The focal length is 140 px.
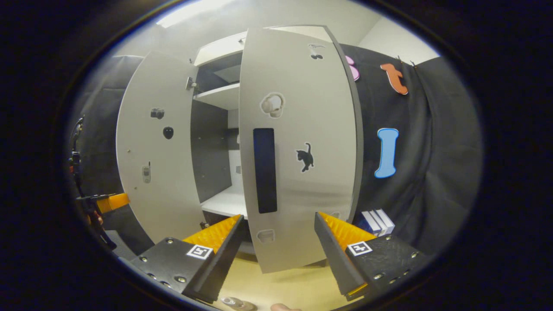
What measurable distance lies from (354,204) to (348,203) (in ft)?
0.093

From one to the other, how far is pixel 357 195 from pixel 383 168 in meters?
0.463

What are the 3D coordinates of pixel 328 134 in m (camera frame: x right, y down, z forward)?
(0.105, -0.054, 0.257)

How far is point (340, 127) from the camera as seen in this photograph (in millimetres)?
262

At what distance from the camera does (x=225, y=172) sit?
60.8 centimetres

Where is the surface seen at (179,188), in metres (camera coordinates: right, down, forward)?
(-0.291, 0.104, 0.332)

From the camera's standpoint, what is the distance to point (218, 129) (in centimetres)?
54.0

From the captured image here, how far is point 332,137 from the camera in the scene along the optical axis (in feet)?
0.855

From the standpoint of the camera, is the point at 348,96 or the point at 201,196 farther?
the point at 201,196

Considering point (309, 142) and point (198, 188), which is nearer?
point (309, 142)

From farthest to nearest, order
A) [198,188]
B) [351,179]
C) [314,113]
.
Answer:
[198,188] > [351,179] > [314,113]

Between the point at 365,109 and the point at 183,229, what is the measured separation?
3.147 ft

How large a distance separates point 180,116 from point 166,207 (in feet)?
0.999

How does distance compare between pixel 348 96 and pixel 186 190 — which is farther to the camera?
pixel 186 190

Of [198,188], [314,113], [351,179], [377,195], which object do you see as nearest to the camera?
[314,113]

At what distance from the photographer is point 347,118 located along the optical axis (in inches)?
10.42

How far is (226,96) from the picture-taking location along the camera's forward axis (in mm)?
402

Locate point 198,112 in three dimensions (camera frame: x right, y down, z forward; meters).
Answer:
(-0.276, -0.183, 0.410)

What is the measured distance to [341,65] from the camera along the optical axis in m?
0.246

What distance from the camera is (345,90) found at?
255mm

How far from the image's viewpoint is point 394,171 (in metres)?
0.556

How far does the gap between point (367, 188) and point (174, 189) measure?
2.823 feet

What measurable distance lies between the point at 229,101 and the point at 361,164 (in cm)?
48.8
